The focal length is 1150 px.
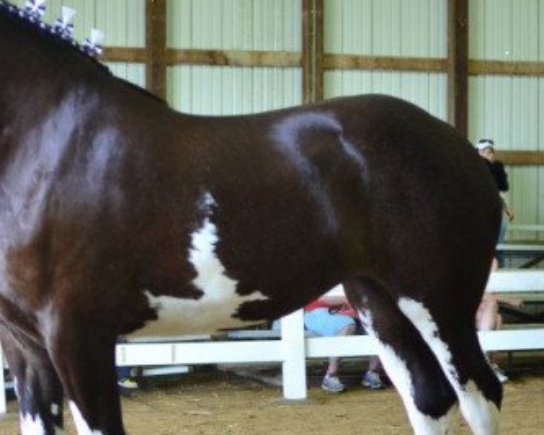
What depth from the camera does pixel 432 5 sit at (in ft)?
44.8

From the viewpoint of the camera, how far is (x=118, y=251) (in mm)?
3593

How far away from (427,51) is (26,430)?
10429 mm

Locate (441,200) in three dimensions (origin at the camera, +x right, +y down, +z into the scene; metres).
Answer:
(0.59, -0.06, 4.05)

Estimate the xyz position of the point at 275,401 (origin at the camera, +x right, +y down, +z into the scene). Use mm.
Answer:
(24, 1342, 8375)

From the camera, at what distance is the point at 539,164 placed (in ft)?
45.8

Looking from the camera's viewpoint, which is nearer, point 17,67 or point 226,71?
point 17,67

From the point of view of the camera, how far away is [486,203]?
4185 mm

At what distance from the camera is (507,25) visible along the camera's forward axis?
13907 mm

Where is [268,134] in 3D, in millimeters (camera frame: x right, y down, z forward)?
(-12, -278, 3921)

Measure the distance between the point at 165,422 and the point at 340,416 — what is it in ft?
3.85

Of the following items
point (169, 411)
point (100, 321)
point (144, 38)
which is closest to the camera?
point (100, 321)

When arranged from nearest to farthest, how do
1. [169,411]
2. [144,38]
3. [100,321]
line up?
[100,321]
[169,411]
[144,38]

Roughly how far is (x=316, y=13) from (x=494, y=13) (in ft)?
7.51

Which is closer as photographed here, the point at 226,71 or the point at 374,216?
the point at 374,216

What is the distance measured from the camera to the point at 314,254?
388 cm

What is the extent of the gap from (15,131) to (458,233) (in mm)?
1558

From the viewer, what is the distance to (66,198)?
3571 mm

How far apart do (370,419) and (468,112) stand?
6.77m

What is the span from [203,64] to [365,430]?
21.6 ft

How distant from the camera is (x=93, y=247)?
11.7 ft

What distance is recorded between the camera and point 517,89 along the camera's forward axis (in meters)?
13.9

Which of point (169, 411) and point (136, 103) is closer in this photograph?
point (136, 103)
